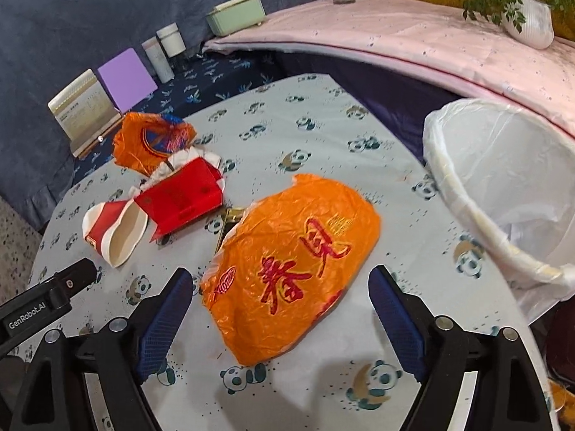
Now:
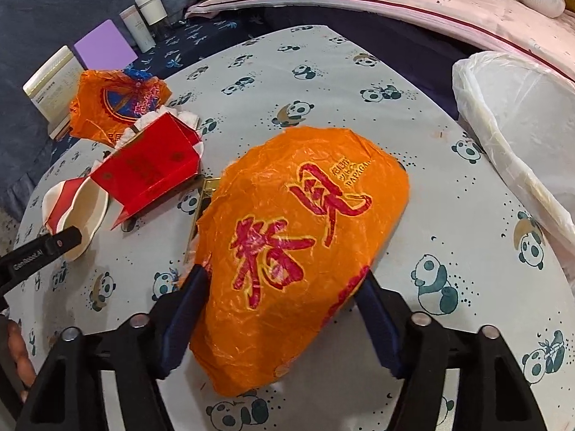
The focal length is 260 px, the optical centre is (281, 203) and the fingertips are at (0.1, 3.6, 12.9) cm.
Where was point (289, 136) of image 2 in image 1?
[298, 191]
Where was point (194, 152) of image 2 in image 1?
[218, 186]
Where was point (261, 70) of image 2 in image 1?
[271, 119]
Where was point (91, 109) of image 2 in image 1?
[132, 144]
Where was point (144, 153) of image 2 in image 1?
[179, 186]
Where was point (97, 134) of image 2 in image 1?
[136, 164]
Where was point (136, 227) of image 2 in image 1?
[169, 242]
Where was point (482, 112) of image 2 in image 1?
[440, 158]
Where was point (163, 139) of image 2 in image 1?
[195, 176]
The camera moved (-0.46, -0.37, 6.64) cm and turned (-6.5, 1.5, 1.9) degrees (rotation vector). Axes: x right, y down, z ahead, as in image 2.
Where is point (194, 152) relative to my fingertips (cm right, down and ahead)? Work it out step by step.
Match in image 1: (218, 186)
Lens distortion: too large to triangulate
Depth ≈ 20.3 cm
Right of the camera ≈ -7.1 cm
Down from the camera ≈ -4.3 cm
From the fingertips = (right, down, depth) − fingertips = (-7.1, -4.3, 20.3) − (0.1, 3.6, 12.9) = (-7.2, -7.9, 7.4) cm
If I closed now, would that point be between the fingertips? no
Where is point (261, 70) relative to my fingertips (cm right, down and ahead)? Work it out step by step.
Match in image 1: (271, 119)
Lens distortion: too large to triangulate
Depth ≈ 27.0 cm
Right of the camera ≈ -2.3 cm
Down from the camera ≈ -15.4 cm
From the fingertips = (right, down, depth) − fingertips = (-2.3, -15.4, 27.0) − (0.1, 3.6, 12.9) = (-2.4, -19.0, 14.1) cm
If I closed now, would that point be between the fingertips? no
